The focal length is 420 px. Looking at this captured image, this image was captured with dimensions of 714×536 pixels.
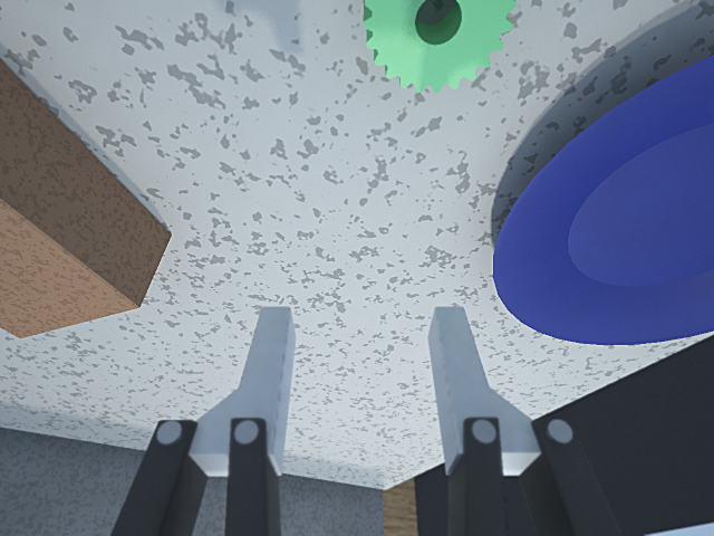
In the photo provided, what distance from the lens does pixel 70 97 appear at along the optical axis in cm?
15.7

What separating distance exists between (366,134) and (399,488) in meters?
2.062

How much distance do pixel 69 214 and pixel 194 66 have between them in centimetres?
7.2

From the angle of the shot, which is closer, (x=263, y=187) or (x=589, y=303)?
(x=263, y=187)

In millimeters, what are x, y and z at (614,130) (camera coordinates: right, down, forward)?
(89, -48, 147)

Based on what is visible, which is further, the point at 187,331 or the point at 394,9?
the point at 187,331

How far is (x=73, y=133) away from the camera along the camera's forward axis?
0.168m

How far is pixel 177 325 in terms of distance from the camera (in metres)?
0.269

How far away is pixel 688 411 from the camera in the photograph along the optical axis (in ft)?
6.366

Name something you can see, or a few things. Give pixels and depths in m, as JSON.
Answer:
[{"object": "gear", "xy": [435, 42], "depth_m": 0.127}, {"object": "plate", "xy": [620, 225], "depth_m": 0.194}]

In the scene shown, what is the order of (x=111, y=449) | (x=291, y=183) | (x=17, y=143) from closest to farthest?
(x=17, y=143)
(x=291, y=183)
(x=111, y=449)

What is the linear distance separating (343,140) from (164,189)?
84 millimetres

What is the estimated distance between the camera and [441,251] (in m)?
0.215

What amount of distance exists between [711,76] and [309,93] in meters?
0.130

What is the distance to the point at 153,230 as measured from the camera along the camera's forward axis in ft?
0.645

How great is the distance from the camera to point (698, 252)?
0.680ft

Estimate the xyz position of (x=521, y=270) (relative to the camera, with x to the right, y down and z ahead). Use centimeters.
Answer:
(7.9, 0.1, 20.4)

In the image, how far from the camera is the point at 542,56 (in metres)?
0.144
